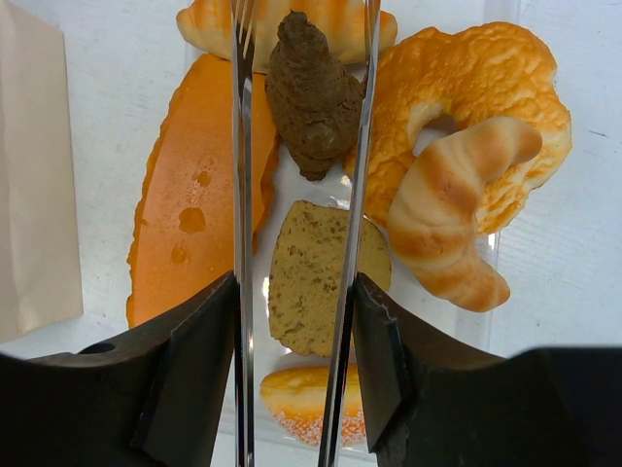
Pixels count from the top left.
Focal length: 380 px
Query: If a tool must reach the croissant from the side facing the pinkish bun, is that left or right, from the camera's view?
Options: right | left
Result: left
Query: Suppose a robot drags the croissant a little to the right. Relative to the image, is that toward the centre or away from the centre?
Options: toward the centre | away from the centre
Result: away from the centre
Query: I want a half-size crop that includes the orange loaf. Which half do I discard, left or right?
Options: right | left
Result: right
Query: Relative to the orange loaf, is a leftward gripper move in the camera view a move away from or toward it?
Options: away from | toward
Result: toward
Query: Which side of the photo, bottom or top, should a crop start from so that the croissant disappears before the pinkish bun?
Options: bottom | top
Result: top
